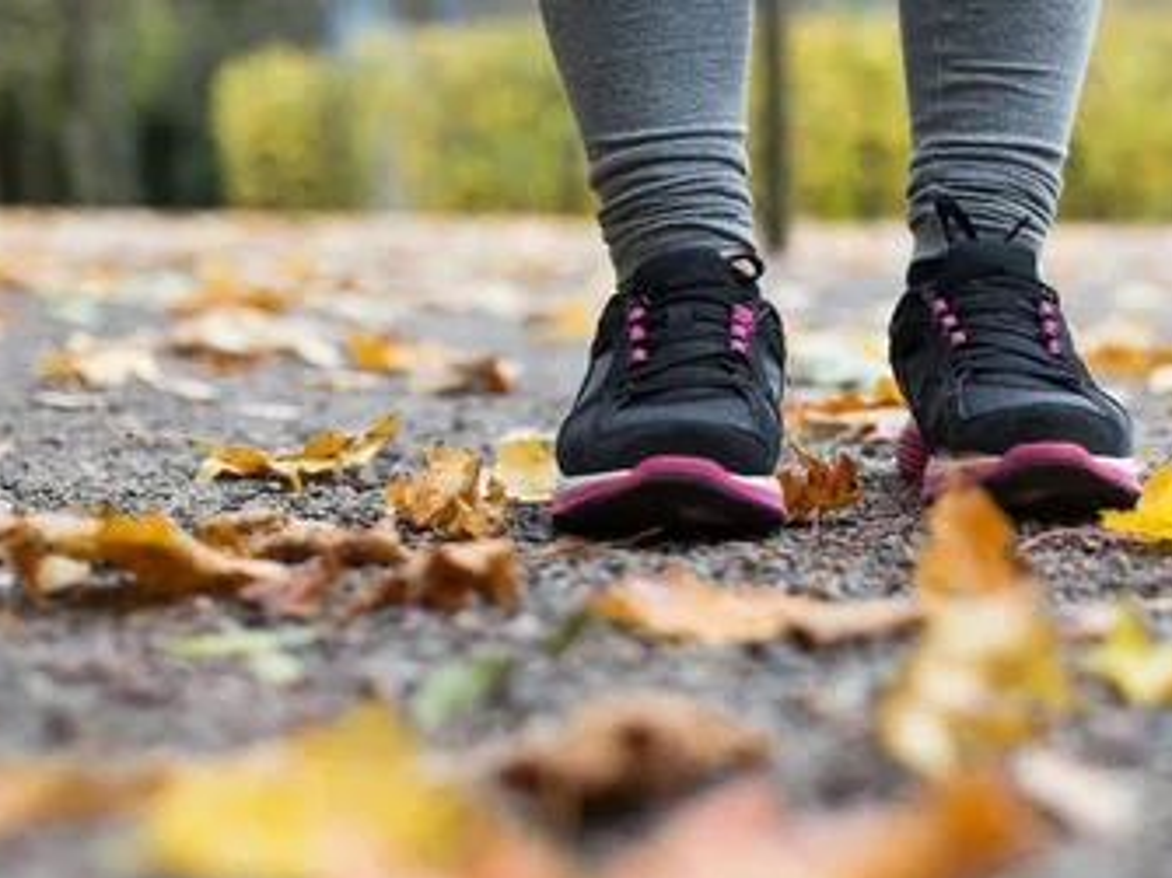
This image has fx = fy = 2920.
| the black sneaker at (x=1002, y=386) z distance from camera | 40.8 inches. |
